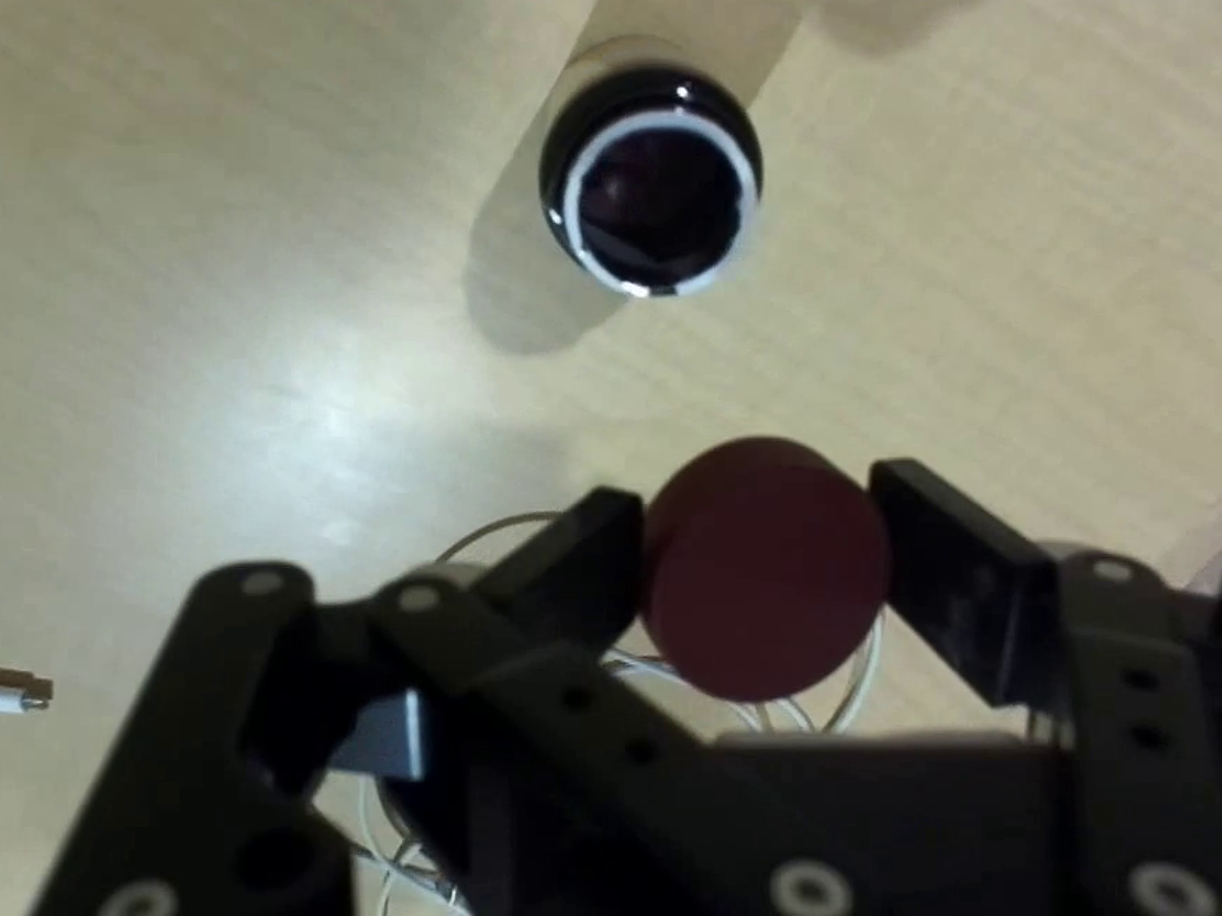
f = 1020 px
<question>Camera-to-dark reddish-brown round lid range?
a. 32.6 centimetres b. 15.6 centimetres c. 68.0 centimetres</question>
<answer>b</answer>
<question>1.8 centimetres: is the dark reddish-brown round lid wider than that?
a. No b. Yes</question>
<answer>b</answer>
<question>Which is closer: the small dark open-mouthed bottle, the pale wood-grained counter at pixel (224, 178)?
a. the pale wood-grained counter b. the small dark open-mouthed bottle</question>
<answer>b</answer>
